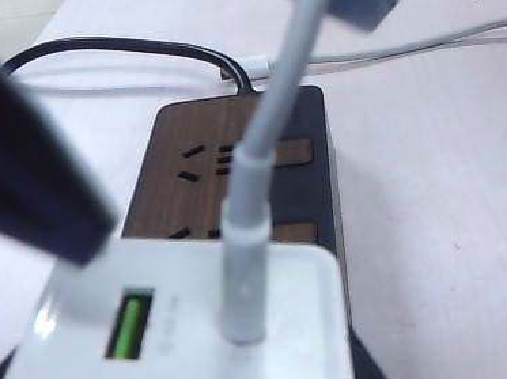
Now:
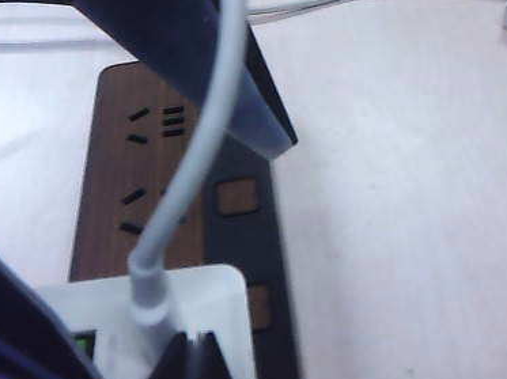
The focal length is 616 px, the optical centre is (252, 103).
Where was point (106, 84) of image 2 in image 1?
[164, 121]
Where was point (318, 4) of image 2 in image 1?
[398, 53]
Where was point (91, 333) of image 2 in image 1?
moved
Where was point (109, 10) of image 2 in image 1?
moved
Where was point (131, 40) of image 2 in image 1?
moved
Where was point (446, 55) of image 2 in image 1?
out of view
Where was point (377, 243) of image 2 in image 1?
[462, 313]
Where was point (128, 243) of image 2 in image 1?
hidden
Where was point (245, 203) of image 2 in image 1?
hidden
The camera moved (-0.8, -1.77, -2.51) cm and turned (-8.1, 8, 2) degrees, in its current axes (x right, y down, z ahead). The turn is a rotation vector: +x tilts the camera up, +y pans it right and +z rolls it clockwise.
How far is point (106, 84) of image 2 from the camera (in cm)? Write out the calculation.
Same point in image 1: (164, 121)
Lens distortion: small
Corrected for the turn = (164, 121) rotated by (8.1, -8, -2) degrees = (72, 37)
Disparity in y = 37 - 84 = -47 px
Pixels from centre = 37 - 103 = -66 px
Depth = (focal length * move down - pixels from centre * move ahead) / disparity = (616 * (-1.77) - (-66) * (-2.51)) / (-47) = (-1090.32 - 165.66) / (-47) = -1255.98 / (-47) = 26.7 cm
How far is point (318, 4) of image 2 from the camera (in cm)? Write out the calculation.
Same point in image 1: (398, 53)
Lens distortion: small
Corrected for the turn = (398, 53) rotated by (8.1, -8, -2) degrees = (308, -38)
Disparity in y = -38 - 4 = -42 px
Pixels from centre = -38 - 103 = -141 px
Depth = (focal length * move down - pixels from centre * move ahead) / disparity = (616 * (-1.77) - (-141) * (-2.51)) / (-42) = (-1090.32 - 353.91) / (-42) = -1444.23 / (-42) = 34.4 cm
